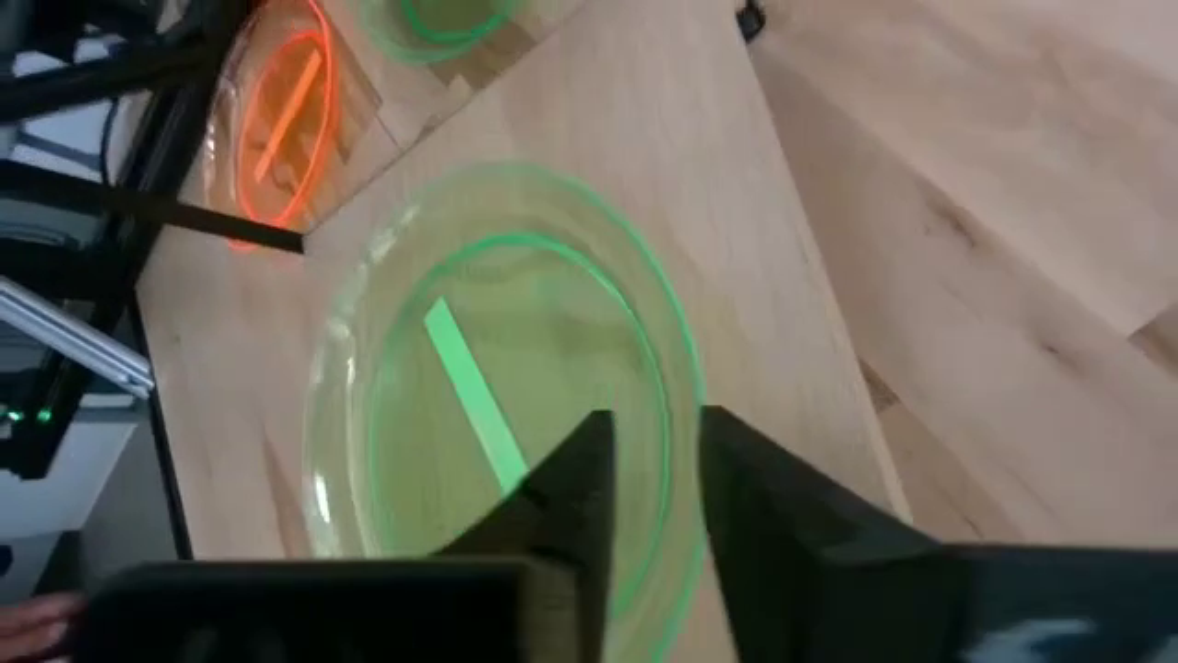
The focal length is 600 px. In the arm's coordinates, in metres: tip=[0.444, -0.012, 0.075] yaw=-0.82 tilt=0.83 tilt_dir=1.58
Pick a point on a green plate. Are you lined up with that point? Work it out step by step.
Green plate: at (497, 406)
Where the gripper would land if lowered straight down: (814, 432)
Gap right in the image ≈ -0.077 m
Gap up in the image ≈ 0.007 m
Image right, in the arm's axes = (cos(yaw), sin(yaw)) = (cos(-0.82), sin(-0.82)) = (0.682, -0.731)
Image up, in the arm's axes = (-sin(yaw), cos(yaw)) = (0.731, 0.682)
Move = gap right × image right + gap up × image up = -0.077 × (0.682, -0.731) + 0.007 × (0.731, 0.682) = (-0.047, 0.061) m
Goal = tip + move = (0.444, -0.012) + (-0.047, 0.061) = (0.397, 0.049) m
Distance to move = √((-0.047)² + 0.061²) = 0.077 m
Lined up (within 0.02 m)? 0.077 ≥ 0.02, so no
